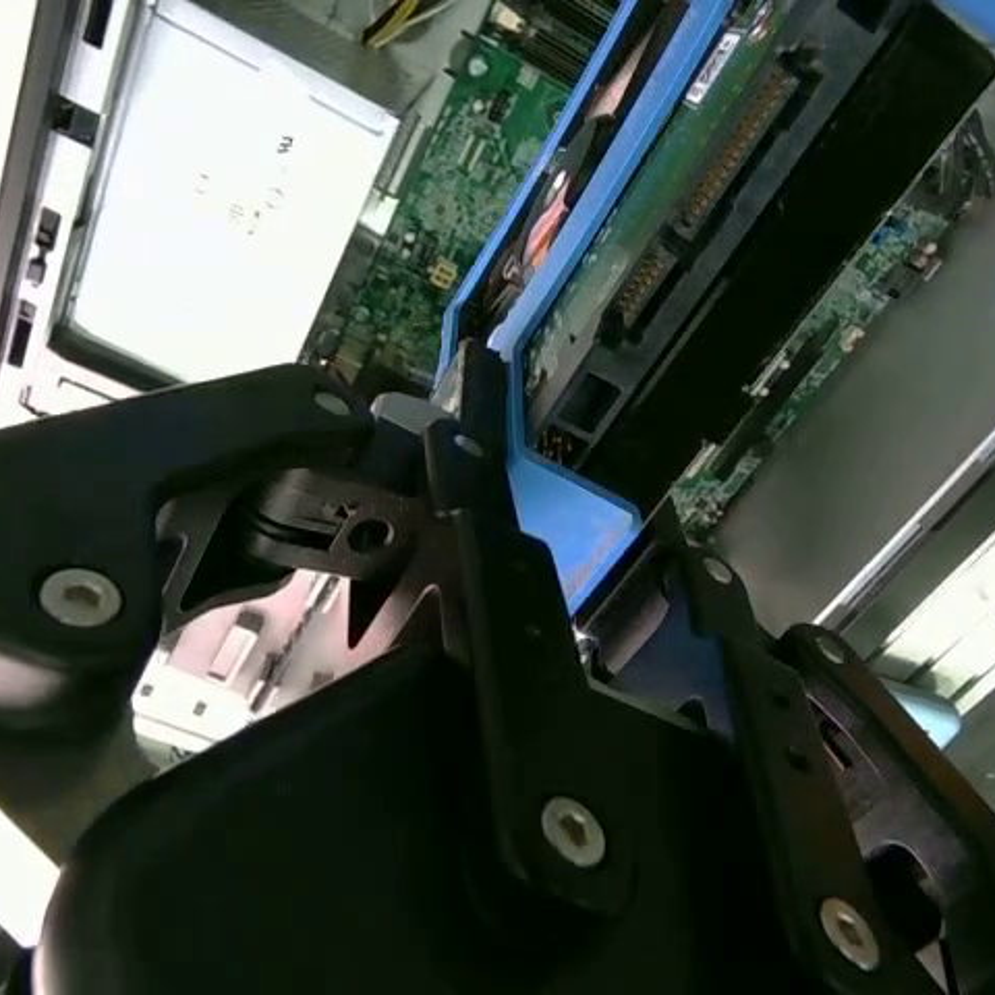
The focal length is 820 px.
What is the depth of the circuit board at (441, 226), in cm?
39.8
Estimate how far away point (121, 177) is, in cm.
25.8
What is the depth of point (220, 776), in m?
0.063
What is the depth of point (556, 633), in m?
0.087
